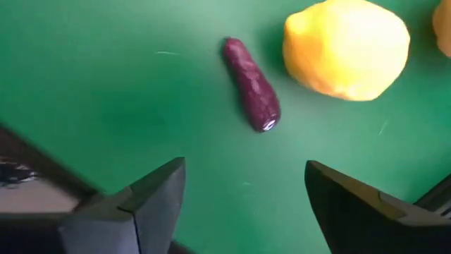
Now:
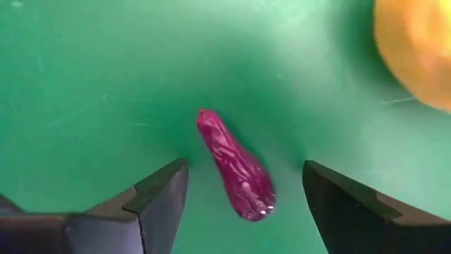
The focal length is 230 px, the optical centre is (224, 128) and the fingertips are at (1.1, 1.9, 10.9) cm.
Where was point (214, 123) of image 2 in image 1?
[239, 47]
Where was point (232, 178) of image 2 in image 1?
[252, 88]
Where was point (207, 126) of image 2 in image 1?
[233, 49]
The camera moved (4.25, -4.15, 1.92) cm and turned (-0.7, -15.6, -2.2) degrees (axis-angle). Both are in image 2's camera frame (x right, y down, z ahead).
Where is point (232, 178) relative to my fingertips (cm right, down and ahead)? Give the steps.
Same point in image 1: (252, 88)
Lens distortion: small
Corrected for the turn = (252, 88) rotated by (0.7, 15.6, 2.2) degrees = (321, 84)
Disparity in y = 84 - 178 = -94 px
Pixels from centre = 84 - 128 = -44 px
Depth = (focal length × move down - pixels from centre × move ahead) / disparity = (230 × (-4.15) - (-44) × 1.92) / (-94) = (-954.5 - (-84.48)) / (-94) = -870.02 / (-94) = 9.3 cm
Right of the camera = (x - centre x) × depth / focal length = (232 - 224) × 9.3 / 230 = 0.3 cm
Down from the camera = (y - centre y) × depth / focal length = (178 - 128) × 9.3 / 230 = 2.0 cm
Offset = (right, down, depth) - fingertips = (0.3, 2.0, 9.3) - (1.1, 1.9, 10.9) = (-0.8, 0.1, -1.6) cm
Between the fingers? yes
